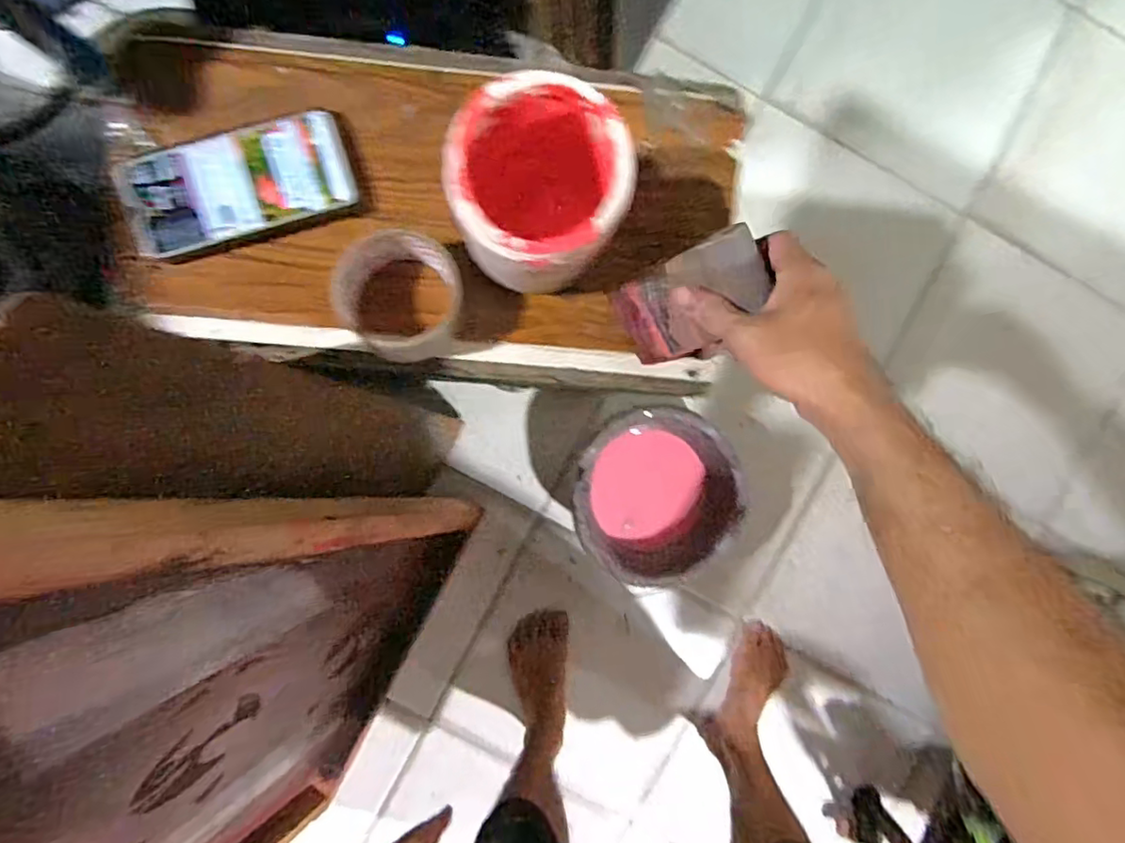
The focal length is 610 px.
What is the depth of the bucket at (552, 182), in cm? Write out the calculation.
Opposite edges: (539, 70), (539, 294)
Real size parallel to the image plane: about 14.3 cm
Size in pixels = 294 - 70 = 224 px
Depth = focal length * real size / size in pixels = 610 * 14.3 / 224 = 38.9 cm
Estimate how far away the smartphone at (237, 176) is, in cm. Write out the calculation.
Opposite edges: (127, 216), (350, 155)
Real size parallel to the image plane: about 16.9 cm
Size in pixels = sqrt((350 - 127)^2 + (216 - 155)^2) = 231 px
Depth = focal length * real size / size in pixels = 610 * 16.9 / 231 = 44.6 cm
